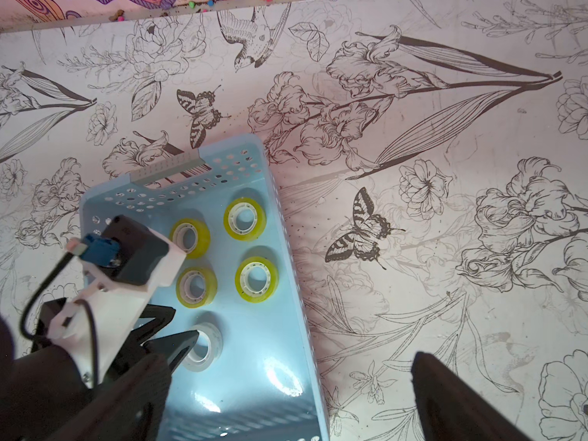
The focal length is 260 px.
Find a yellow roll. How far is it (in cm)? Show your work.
Pixel: (252, 296)
Edge pixels: (240, 295), (272, 263)
Size in pixels = sqrt((272 - 240)**2 + (295 - 263)**2) = 45 px
Actual size ~ 5.0 cm
Depth = focal length * actual size / size in pixels = 260 * 5.0 / 45 = 28.9 cm
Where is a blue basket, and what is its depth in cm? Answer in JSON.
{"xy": [247, 407], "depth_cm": 29.5}
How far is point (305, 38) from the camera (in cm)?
35.2
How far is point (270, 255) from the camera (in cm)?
31.5
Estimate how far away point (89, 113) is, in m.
0.407
